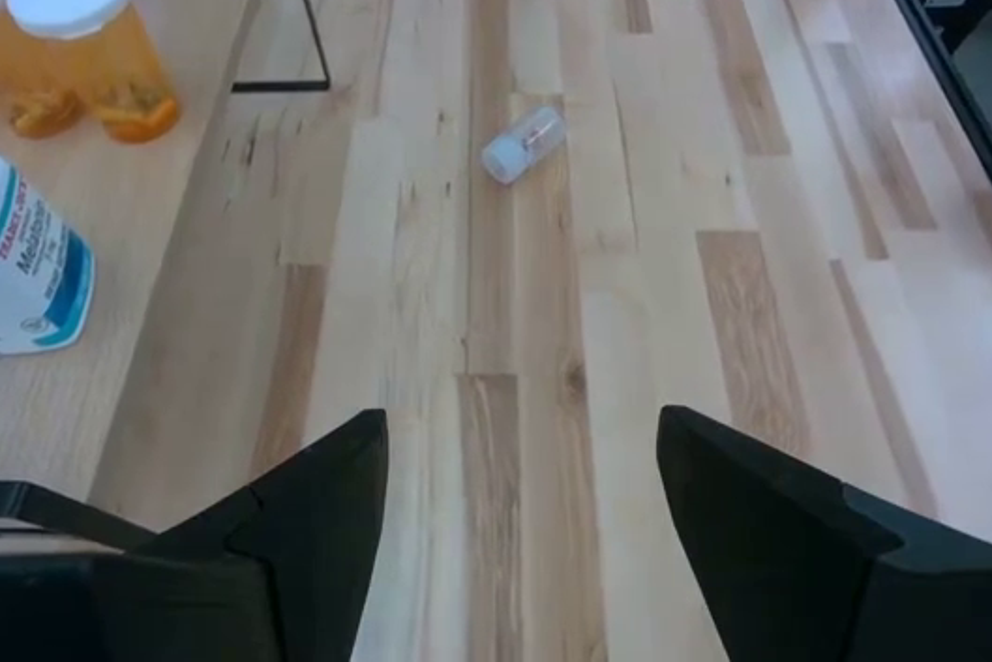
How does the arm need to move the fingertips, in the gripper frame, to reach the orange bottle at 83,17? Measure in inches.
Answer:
6.4 inches to the left, then 3.6 inches up, then 6.6 inches forward
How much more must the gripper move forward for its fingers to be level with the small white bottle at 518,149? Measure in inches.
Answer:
14.8 inches
